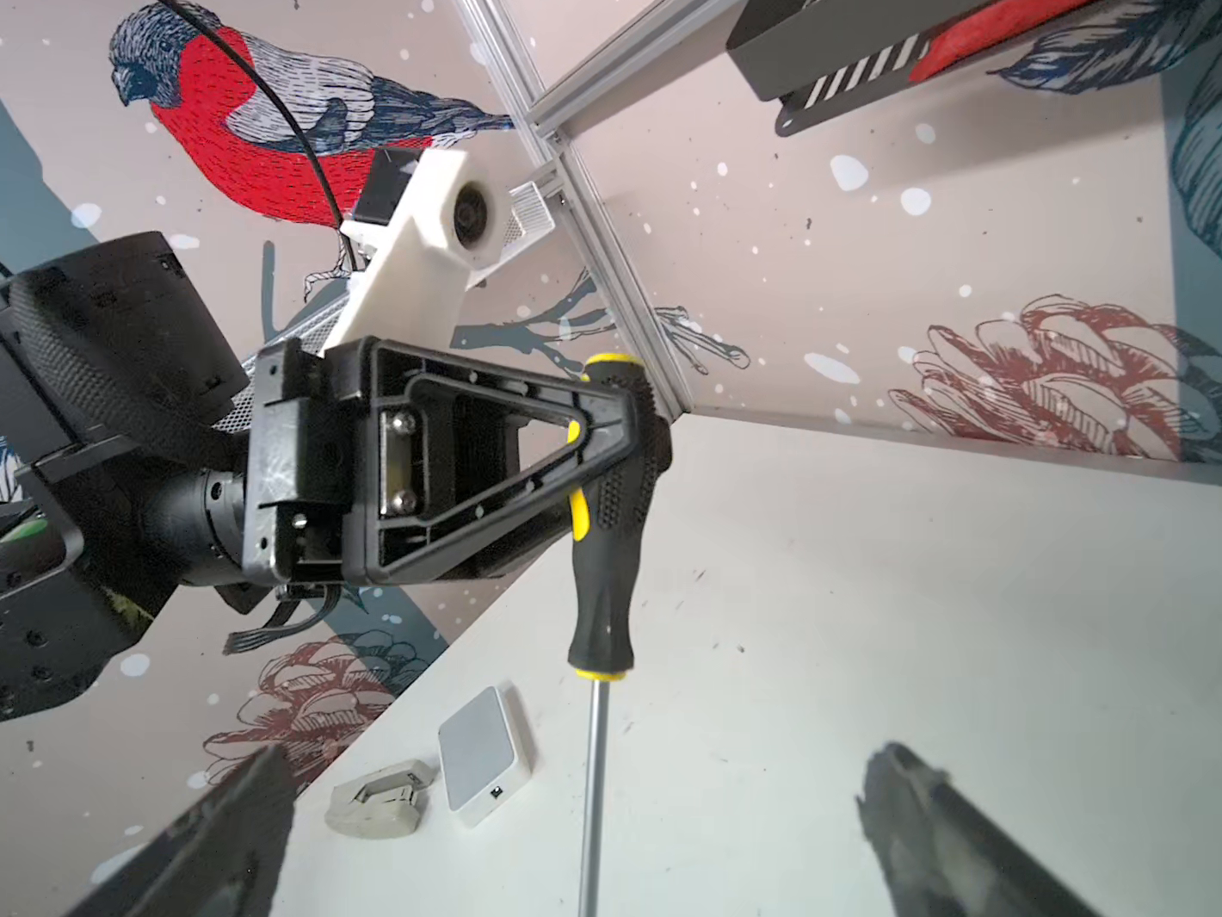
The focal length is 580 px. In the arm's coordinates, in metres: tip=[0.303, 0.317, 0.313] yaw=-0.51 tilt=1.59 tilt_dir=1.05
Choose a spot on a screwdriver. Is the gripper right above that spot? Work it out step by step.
Screwdriver: at (609, 541)
Spot straight below the gripper: below the image
Offset right in the image: about 0.007 m
Offset up in the image: about 0.066 m
Image right, in the arm's axes = (cos(yaw), sin(yaw)) = (cos(-0.51), sin(-0.51)) = (0.873, -0.488)
Image up, in the arm's axes = (-sin(yaw), cos(yaw)) = (0.488, 0.873)
Move = offset right * image right + offset up * image up = 0.007 * (0.873, -0.488) + 0.066 * (0.488, 0.873) = (0.038, 0.054) m
Target = tip + move = (0.303, 0.317) + (0.038, 0.054) = (0.341, 0.371) m
Length of the move = sqrt(0.038^2 + 0.054^2) = 0.066 m
Lined up (within 0.02 m)? 0.066 >= 0.02, so no
